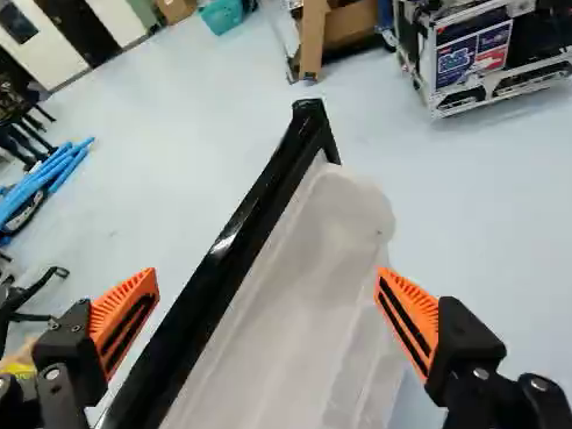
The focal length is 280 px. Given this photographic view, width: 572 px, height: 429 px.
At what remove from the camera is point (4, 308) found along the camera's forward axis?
4.612 ft

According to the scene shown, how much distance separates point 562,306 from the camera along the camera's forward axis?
2.545 feet

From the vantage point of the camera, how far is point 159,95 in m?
3.053

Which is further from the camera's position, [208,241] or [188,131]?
[188,131]

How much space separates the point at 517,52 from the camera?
108.3cm

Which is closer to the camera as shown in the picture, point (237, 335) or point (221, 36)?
point (237, 335)

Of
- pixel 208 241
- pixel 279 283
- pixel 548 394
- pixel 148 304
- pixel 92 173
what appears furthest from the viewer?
pixel 92 173

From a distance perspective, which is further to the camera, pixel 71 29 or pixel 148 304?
pixel 71 29

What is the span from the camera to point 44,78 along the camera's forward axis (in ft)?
18.345

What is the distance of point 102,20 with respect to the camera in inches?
197.05

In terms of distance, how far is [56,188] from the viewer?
2.546m

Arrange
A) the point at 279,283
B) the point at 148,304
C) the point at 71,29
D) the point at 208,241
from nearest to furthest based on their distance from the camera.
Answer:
the point at 148,304
the point at 279,283
the point at 208,241
the point at 71,29

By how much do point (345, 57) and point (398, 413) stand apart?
206.6 cm

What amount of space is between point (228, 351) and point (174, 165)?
197.6cm

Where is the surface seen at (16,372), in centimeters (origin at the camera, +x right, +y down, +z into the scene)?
(-99.4, 58.6, 92.9)

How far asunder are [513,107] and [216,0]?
3548 mm

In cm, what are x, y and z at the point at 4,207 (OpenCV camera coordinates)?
(-257.7, -6.3, 230.6)

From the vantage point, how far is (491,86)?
116.7 centimetres

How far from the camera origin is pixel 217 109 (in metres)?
2.263

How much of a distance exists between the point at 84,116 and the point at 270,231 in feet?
15.625

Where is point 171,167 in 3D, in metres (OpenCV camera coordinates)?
(-0.838, -0.340, 1.969)

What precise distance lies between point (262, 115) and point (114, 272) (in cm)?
137.1

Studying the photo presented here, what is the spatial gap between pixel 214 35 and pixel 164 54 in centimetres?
101.7
